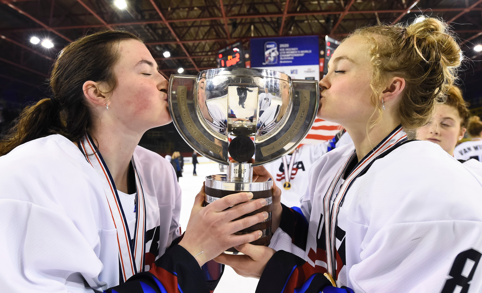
Can I get the width of the medal ribbon near (x=344, y=189), in centimetres? Round it. 4 cm.
What distance is the medal ribbon near (x=344, y=189) from the camera at, in centimetres? Round it. 75 cm.
